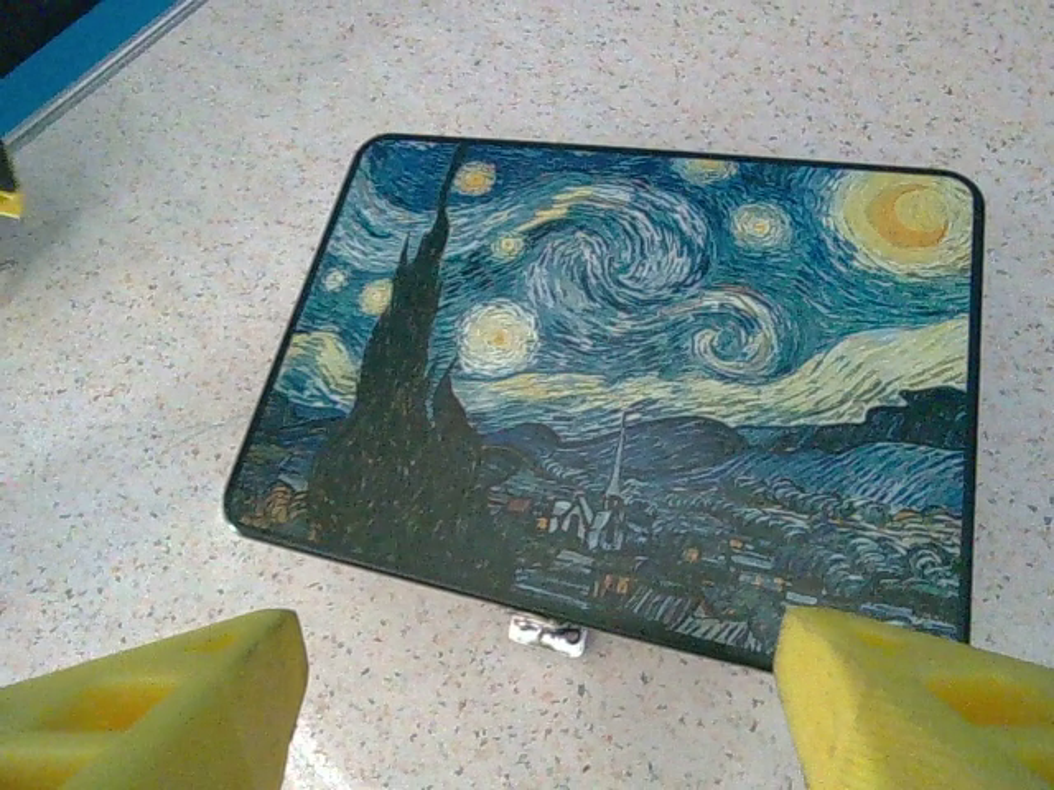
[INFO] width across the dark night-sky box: 9.6 inches
